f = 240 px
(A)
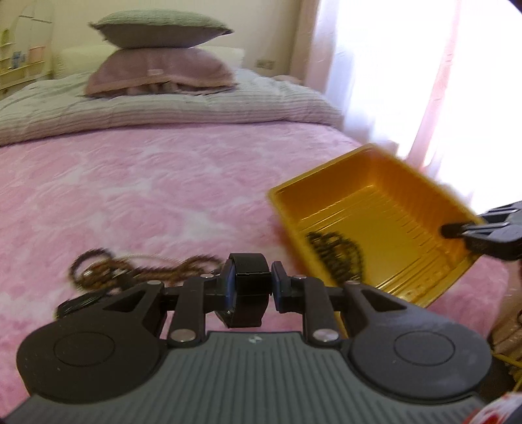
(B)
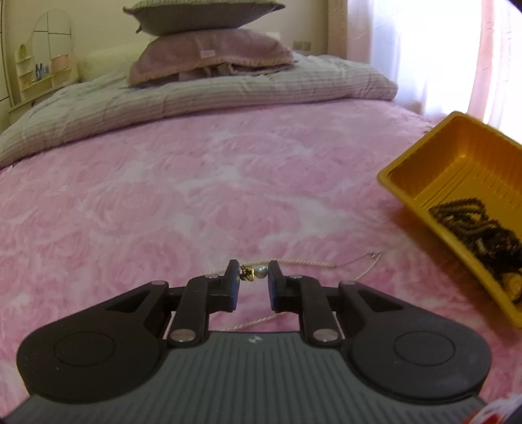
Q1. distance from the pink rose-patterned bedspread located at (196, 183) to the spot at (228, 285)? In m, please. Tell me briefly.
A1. Close to 0.260 m.

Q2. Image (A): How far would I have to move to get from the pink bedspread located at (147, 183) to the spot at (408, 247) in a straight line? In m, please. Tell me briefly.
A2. Straight line: 0.437 m.

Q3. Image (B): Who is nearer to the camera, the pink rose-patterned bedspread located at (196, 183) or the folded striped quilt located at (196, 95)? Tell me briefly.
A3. The pink rose-patterned bedspread is nearer the lens.

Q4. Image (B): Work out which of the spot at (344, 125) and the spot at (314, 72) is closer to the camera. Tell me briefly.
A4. Going with the spot at (344, 125).

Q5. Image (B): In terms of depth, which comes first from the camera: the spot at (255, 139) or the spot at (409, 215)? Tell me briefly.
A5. The spot at (409, 215) is closer to the camera.

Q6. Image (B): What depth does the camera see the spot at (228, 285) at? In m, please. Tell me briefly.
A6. The spot at (228, 285) sits about 0.101 m away.

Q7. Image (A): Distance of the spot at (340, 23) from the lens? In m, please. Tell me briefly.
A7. About 1.323 m from the camera.

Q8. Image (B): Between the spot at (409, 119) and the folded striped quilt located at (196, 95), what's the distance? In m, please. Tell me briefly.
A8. Roughly 0.633 m.

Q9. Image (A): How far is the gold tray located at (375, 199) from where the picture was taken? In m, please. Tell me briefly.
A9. The depth is 0.360 m.

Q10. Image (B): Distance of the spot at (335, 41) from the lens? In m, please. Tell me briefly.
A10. 1.627 m, roughly.

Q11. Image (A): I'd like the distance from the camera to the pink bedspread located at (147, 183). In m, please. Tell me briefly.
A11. About 0.411 m from the camera.

